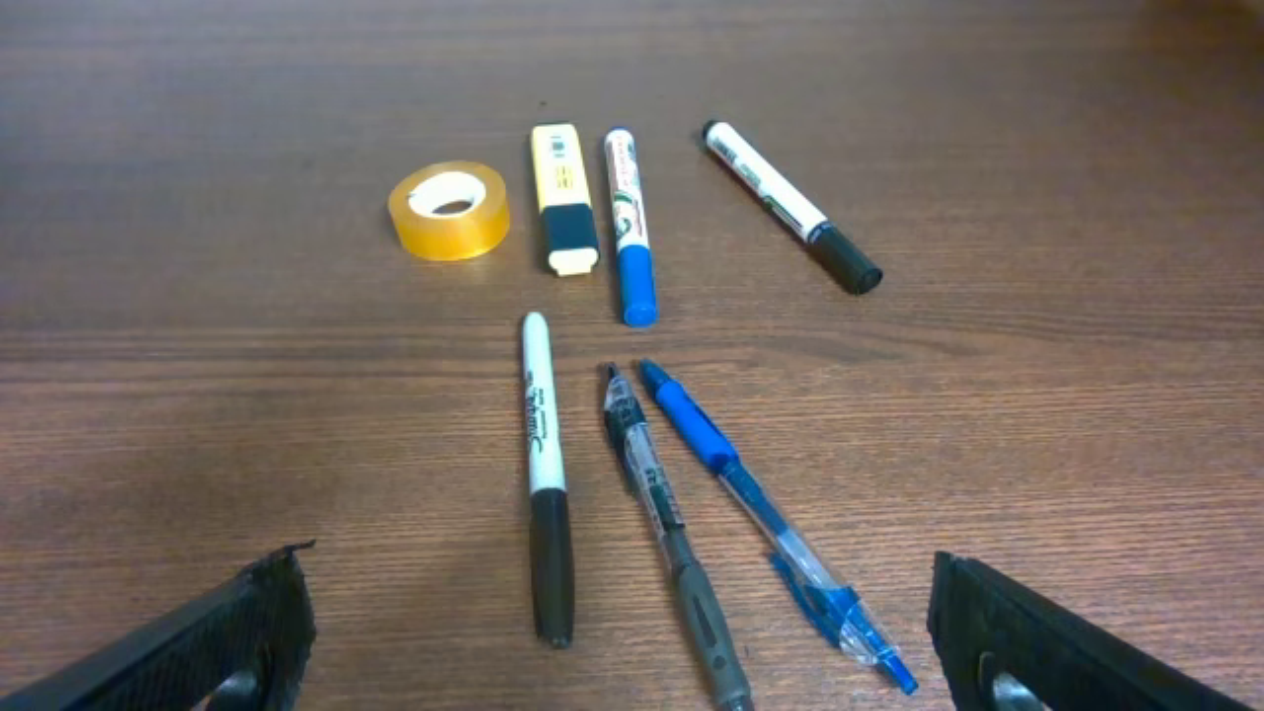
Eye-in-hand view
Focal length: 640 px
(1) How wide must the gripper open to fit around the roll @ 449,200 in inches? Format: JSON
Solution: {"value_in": 2.2}
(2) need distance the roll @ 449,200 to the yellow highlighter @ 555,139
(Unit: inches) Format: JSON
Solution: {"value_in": 2.9}
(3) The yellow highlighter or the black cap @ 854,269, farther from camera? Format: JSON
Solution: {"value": "yellow highlighter"}
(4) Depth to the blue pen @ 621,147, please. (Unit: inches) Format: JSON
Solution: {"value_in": 13.4}
